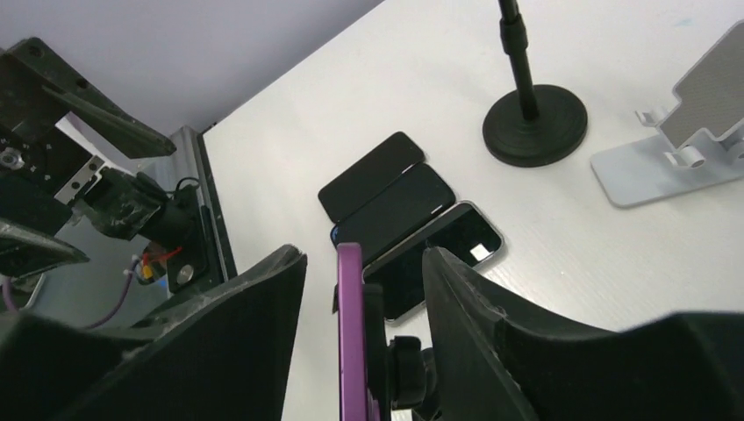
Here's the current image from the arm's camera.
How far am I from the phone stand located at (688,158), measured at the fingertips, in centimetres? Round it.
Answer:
approx 31 cm
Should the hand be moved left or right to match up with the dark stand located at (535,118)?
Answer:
For the dark stand located at (535,118), it's right.
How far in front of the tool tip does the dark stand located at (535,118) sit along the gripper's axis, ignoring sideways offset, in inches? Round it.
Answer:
The dark stand located at (535,118): 11 in.
